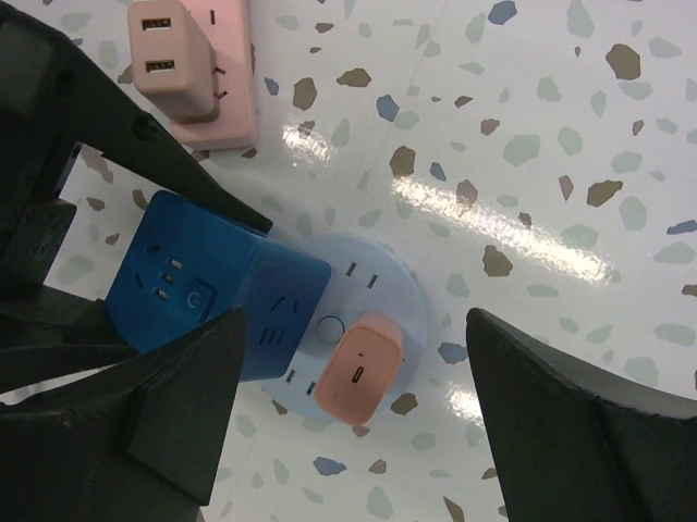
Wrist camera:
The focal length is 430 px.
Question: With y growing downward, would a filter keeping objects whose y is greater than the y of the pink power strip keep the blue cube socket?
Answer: yes

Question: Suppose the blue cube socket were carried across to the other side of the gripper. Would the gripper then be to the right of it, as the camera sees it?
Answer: no

